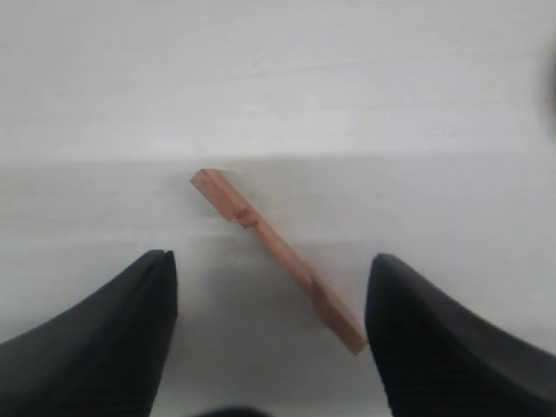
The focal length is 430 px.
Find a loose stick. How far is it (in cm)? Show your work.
Pixel: (282, 261)
Edge pixels: (200, 171), (366, 345)
Apparent size = sqrt((366 - 200)^2 + (345 - 171)^2) = 240 px
Real size: about 7.5 cm
Distance = focal length * real size / apparent size = 430 * 7.5 / 240 = 13.4 cm
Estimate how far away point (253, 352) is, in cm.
15.2
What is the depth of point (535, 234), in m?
0.151
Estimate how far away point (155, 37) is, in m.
0.151
